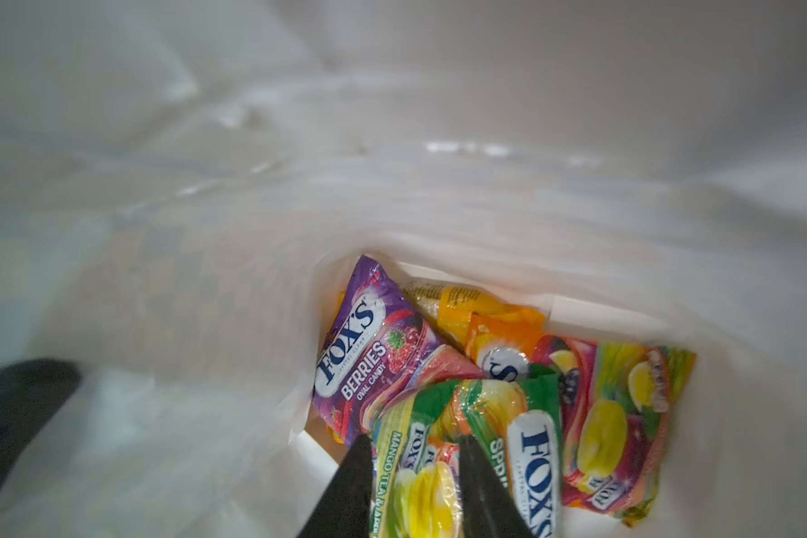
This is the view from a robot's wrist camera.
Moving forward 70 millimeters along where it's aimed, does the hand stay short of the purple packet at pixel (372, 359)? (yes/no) yes
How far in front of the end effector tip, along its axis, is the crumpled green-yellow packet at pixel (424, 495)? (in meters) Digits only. 0.051
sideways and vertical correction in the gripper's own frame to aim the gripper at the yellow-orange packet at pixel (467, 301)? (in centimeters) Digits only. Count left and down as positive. [-4.4, +4.6]
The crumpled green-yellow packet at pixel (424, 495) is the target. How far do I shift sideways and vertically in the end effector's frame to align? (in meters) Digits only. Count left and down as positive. [-0.006, +0.113]
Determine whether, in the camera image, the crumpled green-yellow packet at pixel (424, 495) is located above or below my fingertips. below
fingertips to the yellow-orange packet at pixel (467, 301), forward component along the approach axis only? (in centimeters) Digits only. 15.7
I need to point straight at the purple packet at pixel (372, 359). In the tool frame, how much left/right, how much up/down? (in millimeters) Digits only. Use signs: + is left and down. [+33, +80]
